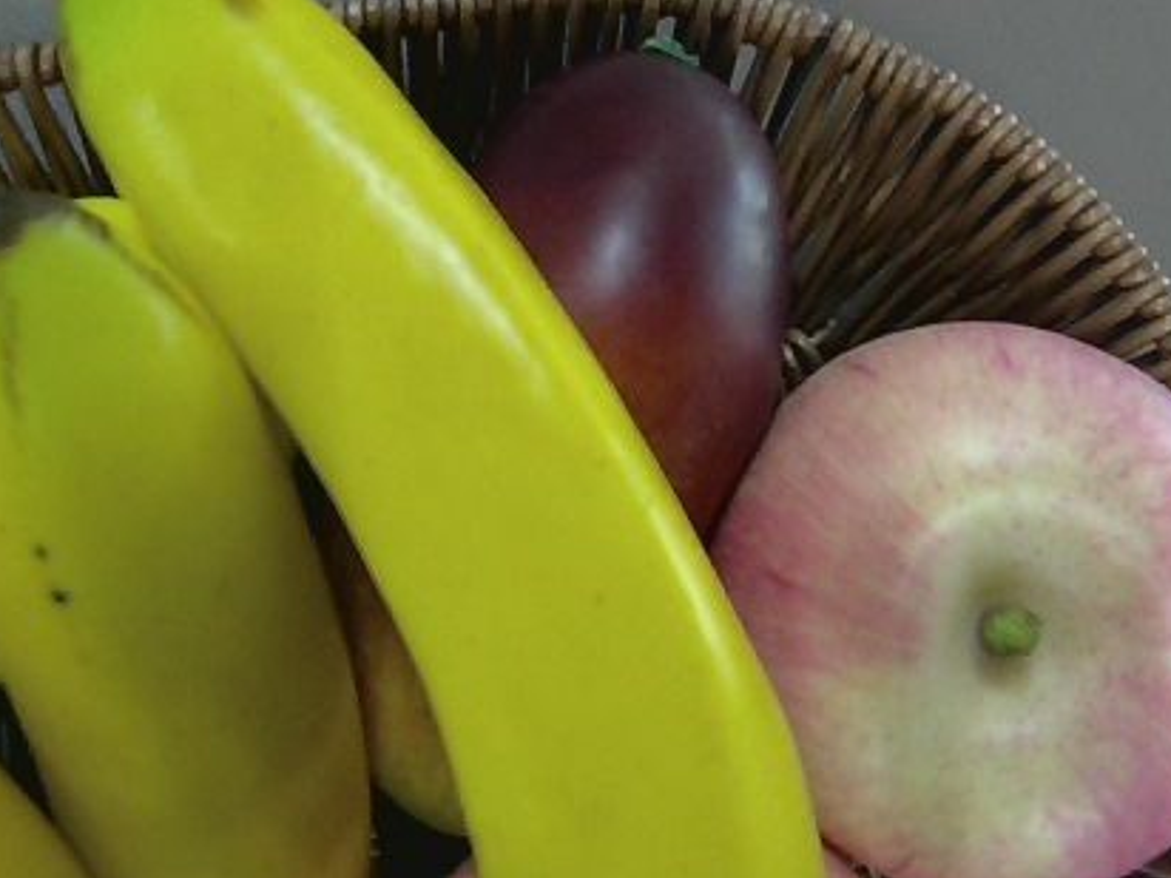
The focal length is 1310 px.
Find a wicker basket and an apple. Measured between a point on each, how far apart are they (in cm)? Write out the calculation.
Wicker basket: pixel (930, 211), depth ≈ 23.5 cm
Apple: pixel (987, 546), depth ≈ 17.7 cm
Offset across the image ≈ 5.2 cm
Depth offset = 23.5 - 17.7 = 5.8 cm
Total distance = √(offset across the image² + depth offset²) = √(5.2² + 5.8²) = 7.8 cm
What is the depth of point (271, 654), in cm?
15.4
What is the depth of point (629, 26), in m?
0.22
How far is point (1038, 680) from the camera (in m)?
0.18
